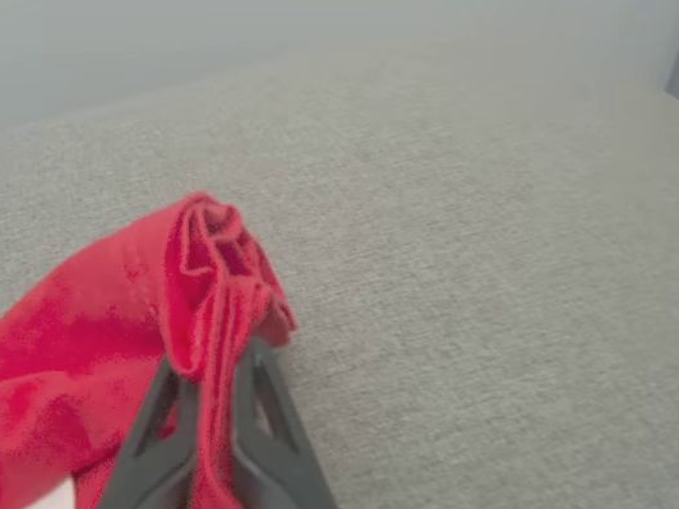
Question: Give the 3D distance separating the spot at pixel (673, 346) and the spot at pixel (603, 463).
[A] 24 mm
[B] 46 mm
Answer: B

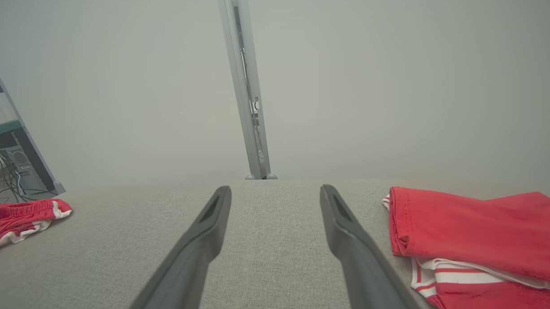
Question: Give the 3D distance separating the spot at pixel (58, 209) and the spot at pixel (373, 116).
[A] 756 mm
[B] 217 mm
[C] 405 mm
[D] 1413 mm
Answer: A

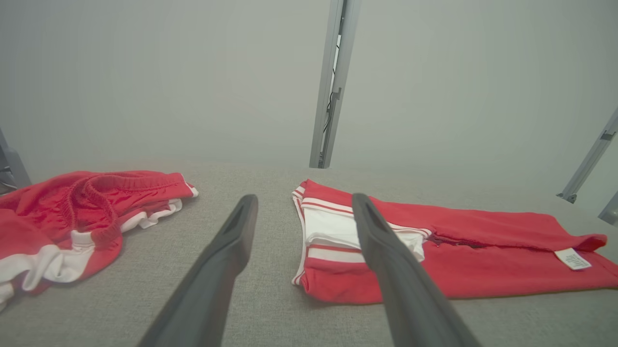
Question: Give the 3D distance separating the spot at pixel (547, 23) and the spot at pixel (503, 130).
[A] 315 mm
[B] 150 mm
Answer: A

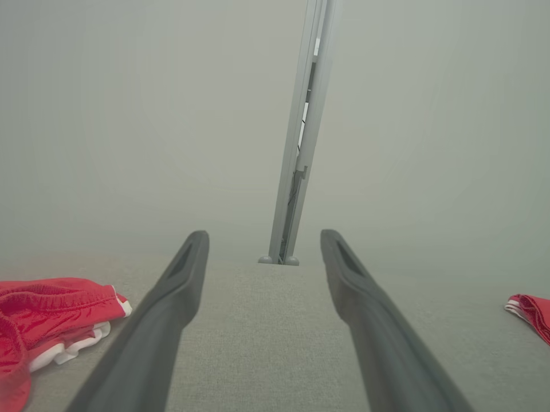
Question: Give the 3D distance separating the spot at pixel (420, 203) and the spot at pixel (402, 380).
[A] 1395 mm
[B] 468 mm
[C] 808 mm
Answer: C

